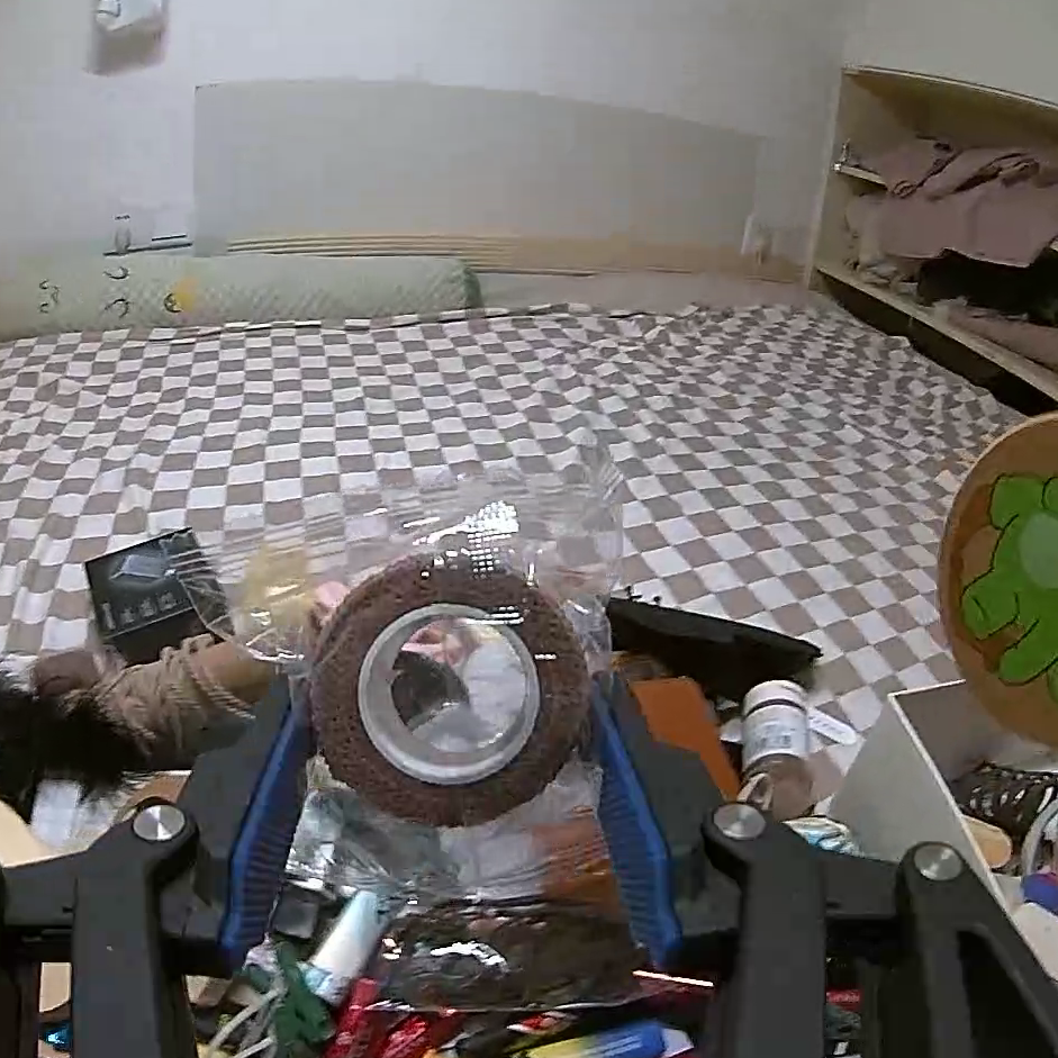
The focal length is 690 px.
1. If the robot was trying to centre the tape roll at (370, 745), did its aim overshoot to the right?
Yes.
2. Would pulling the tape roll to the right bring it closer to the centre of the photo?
Yes.
